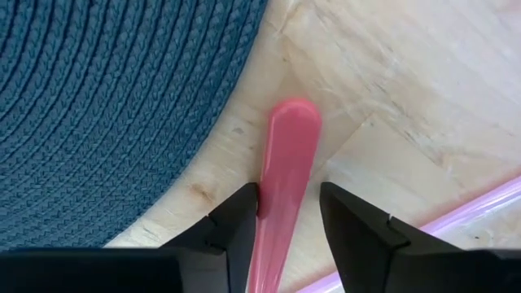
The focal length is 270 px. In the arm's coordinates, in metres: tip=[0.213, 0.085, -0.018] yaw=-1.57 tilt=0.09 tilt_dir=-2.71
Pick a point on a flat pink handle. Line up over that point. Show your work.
Flat pink handle: at (291, 138)
Spot straight below the gripper: (287, 193)
Gap right in the picture ≈ -0.001 m
Gap up in the picture ≈ 0.027 m
Picture right, in the arm's axes = (cos(yaw), sin(yaw)) = (cos(-1.57), sin(-1.57)) = (0.001, -1.000)
Picture up, in the arm's axes = (-sin(yaw), cos(yaw)) = (1.000, 0.001)
Move = gap right * picture right + gap up * picture up = -0.001 * (0.001, -1.000) + 0.027 * (1.000, 0.001) = (0.027, 0.001) m
Target = tip + move = (0.213, 0.085) + (0.027, 0.001) = (0.240, 0.086) m
Length of the move = sqrt(0.027^2 + 0.001^2) = 0.027 m
Lined up to begin with (within 0.02 m)? 0.027 >= 0.02, so no
